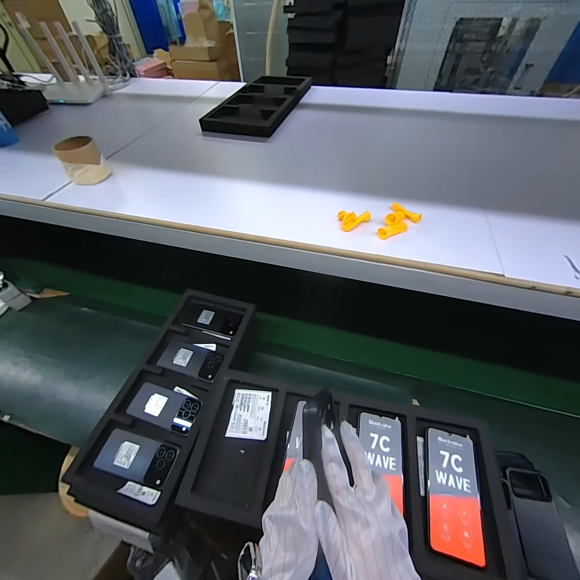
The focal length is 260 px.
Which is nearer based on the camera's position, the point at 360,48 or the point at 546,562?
the point at 546,562

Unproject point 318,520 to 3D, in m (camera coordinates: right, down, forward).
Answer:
(0.027, 0.219, 0.250)

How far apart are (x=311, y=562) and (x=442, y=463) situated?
29.7 cm

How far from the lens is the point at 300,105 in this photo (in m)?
0.947

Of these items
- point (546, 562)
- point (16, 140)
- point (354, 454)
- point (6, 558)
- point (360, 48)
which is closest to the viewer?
point (354, 454)

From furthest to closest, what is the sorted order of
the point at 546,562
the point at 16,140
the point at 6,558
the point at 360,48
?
the point at 360,48, the point at 6,558, the point at 16,140, the point at 546,562

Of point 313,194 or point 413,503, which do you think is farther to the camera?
point 313,194

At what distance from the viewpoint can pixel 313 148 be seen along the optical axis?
2.742ft

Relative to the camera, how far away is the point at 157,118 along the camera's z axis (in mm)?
1044

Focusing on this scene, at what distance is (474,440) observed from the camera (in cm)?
44.9

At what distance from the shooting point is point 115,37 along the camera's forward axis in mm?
1144

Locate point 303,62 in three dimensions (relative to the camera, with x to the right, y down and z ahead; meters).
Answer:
(0.089, -1.524, 1.767)

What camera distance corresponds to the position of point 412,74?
1556 mm

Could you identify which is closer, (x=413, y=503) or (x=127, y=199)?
(x=413, y=503)

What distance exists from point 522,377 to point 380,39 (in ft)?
6.621

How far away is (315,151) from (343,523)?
2.914ft

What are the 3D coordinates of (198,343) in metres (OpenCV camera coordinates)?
(-0.241, 0.141, 0.696)

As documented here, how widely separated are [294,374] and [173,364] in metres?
0.314

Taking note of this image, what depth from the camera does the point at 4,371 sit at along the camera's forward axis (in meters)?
0.771

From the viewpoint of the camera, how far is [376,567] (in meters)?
0.232

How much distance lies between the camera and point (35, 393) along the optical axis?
28.86 inches

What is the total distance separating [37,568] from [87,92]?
192.9 centimetres

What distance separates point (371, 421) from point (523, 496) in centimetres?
38.8
